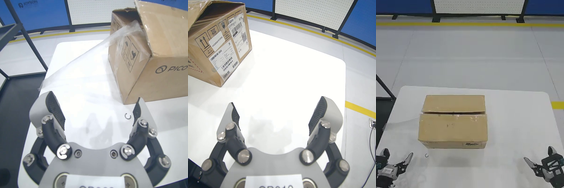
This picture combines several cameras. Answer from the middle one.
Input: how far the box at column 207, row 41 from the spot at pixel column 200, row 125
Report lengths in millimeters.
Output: Best guess: 223 millimeters.
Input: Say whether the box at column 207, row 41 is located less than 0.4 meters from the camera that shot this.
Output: yes
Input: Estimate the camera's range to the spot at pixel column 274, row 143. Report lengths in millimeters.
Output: I'd estimate 224 millimeters.
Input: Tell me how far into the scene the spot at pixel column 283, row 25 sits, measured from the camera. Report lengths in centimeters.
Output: About 190.6 centimeters.
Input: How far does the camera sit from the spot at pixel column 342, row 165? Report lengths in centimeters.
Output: It's roughly 6.1 centimeters from the lens.
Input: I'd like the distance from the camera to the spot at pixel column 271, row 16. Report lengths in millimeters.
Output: 2022 millimeters or so.
